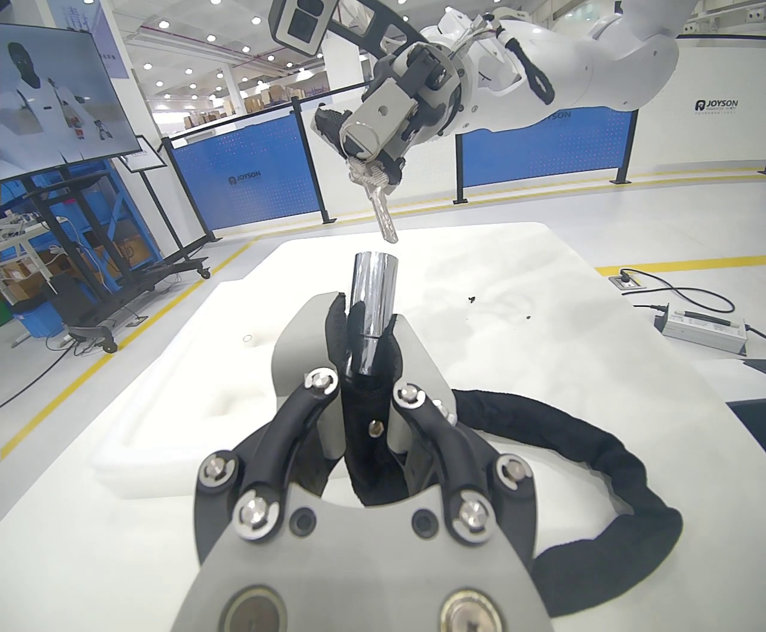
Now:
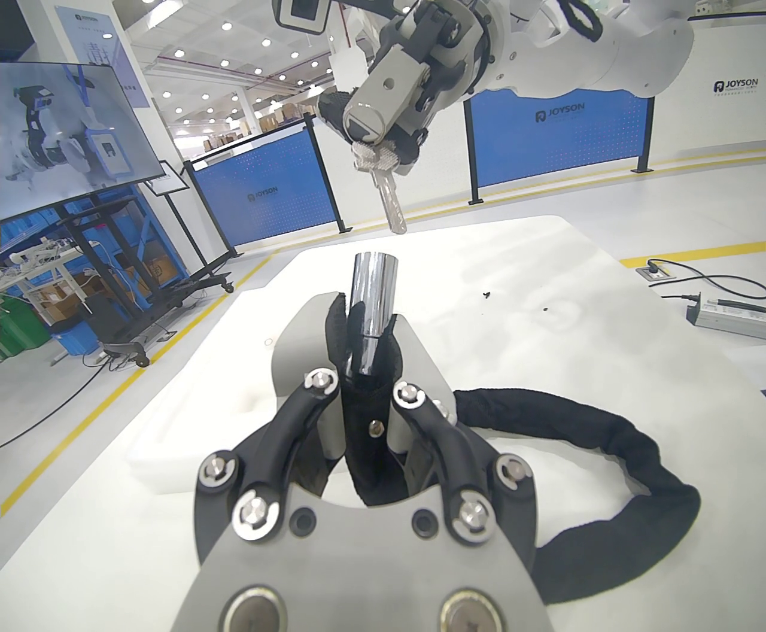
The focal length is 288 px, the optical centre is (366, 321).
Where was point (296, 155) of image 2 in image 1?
[281, 140]
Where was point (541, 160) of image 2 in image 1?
[526, 164]
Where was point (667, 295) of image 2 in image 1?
[638, 305]
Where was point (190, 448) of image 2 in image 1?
[161, 452]
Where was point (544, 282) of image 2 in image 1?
[528, 290]
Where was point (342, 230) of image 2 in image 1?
[326, 220]
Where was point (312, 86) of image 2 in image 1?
[302, 70]
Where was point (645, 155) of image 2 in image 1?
[624, 167]
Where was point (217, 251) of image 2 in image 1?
[194, 234]
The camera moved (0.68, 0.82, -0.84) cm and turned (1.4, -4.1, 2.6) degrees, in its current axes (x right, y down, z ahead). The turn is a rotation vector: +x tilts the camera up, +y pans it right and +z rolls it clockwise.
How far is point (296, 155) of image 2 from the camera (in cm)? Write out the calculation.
Match in image 1: (281, 140)
Lens distortion: small
With the camera's turn undone = (281, 140) rotated by (-1.4, 4.1, -2.6) degrees = (296, 156)
Shift in y = 156 - 155 = 1 px, too small to triangulate
Depth ≈ 287.3 cm
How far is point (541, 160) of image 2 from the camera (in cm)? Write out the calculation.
Match in image 1: (526, 164)
Lens distortion: too large to triangulate
Depth ≈ 251.9 cm
